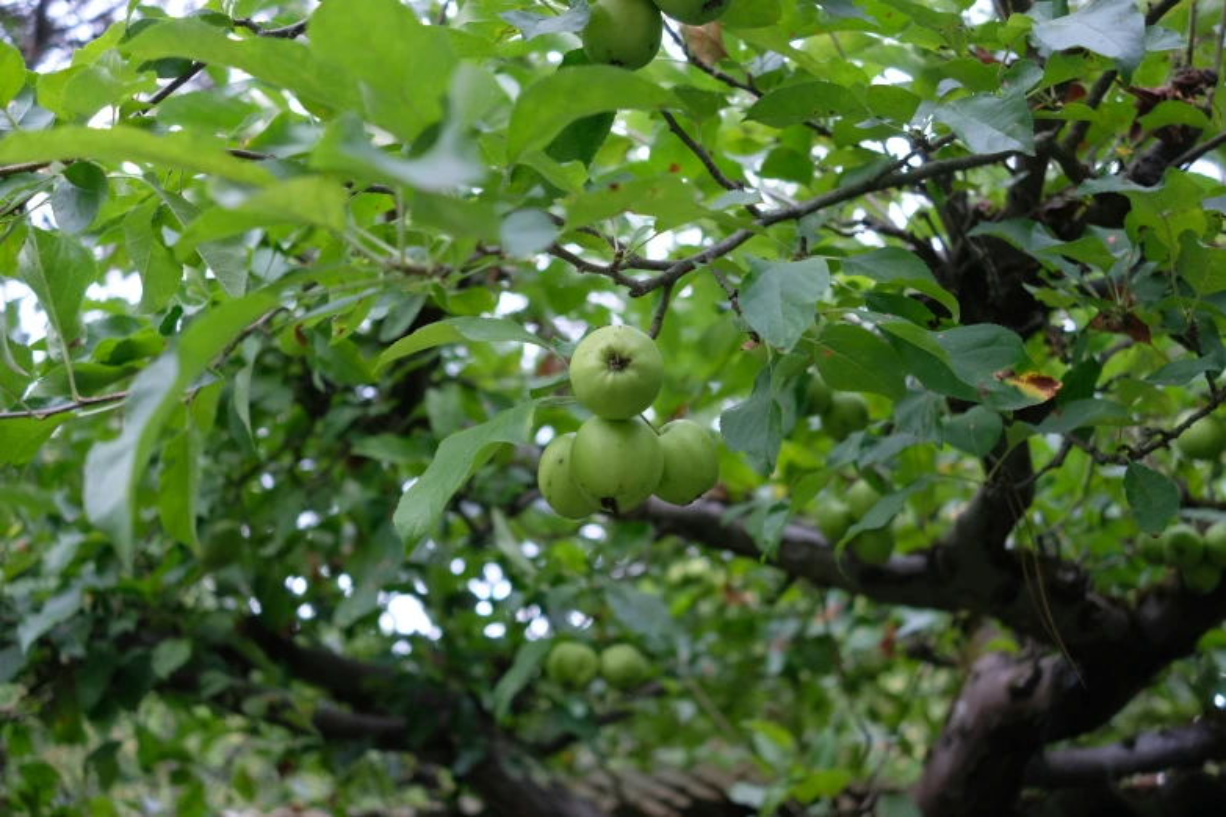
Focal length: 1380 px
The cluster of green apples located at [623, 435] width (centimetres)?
Something like 8.7 cm.

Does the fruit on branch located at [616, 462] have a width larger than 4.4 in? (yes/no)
no

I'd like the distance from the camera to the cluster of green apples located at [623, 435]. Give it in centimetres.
Roughly 65.1 cm from the viewpoint.

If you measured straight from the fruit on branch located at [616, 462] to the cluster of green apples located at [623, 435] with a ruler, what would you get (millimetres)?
About 14 mm.

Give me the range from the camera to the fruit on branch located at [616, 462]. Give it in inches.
It's roughly 25.4 in from the lens.

